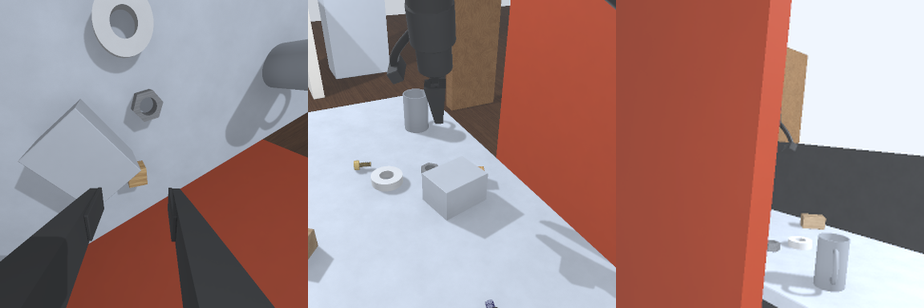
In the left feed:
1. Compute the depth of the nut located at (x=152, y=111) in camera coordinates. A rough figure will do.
That's 26 cm.
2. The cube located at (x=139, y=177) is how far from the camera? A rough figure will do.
28 cm or so.
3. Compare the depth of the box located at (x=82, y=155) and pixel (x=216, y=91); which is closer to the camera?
That would be the box located at (x=82, y=155).
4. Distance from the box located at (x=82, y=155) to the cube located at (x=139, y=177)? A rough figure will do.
Approximately 10 cm.
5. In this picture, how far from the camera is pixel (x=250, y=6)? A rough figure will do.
Roughly 25 cm from the viewpoint.
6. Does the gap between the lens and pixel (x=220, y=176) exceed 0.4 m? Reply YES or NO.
YES
